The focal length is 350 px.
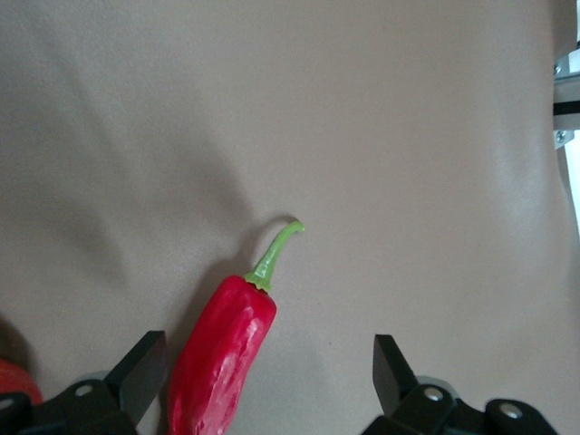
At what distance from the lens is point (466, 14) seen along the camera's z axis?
0.25m

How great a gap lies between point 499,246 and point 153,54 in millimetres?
309

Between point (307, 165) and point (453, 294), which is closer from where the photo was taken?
point (307, 165)

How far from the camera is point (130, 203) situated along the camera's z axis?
7.27 inches

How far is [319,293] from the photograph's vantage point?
0.798ft

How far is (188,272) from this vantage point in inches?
8.03

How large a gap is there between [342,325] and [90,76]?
0.22 metres

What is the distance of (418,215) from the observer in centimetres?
26.7

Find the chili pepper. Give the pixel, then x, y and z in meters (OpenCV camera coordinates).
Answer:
[222,353], at (-0.036, 0.068, 0.180)

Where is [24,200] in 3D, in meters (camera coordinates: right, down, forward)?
(-0.128, -0.010, 0.166)

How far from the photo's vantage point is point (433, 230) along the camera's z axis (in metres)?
0.28

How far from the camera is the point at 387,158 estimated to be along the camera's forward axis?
9.68 inches

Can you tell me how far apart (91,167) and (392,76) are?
0.19 m

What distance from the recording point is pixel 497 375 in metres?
0.35

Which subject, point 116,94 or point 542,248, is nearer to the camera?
point 116,94

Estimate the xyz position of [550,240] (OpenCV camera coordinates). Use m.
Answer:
(0.253, 0.019, 0.341)

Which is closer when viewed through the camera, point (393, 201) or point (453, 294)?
point (393, 201)

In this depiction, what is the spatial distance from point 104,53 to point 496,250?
0.33 meters
